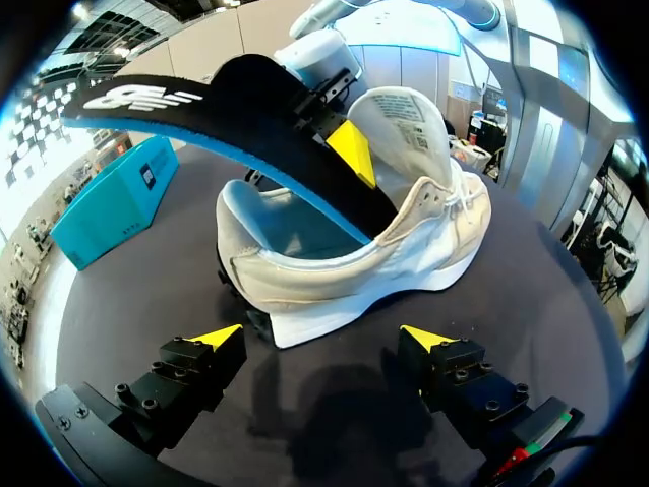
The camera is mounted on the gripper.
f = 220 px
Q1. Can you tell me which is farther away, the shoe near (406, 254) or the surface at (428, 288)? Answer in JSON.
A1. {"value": "surface at (428, 288)"}

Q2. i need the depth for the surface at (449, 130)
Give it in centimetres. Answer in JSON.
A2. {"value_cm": 196.9}

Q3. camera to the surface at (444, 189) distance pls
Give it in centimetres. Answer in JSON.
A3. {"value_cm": 12.3}

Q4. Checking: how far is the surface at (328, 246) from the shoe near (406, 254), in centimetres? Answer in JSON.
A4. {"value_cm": 6.7}

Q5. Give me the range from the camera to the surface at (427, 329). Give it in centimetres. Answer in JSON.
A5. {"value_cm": 15.7}

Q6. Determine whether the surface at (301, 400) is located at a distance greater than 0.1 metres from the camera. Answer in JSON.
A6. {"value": true}

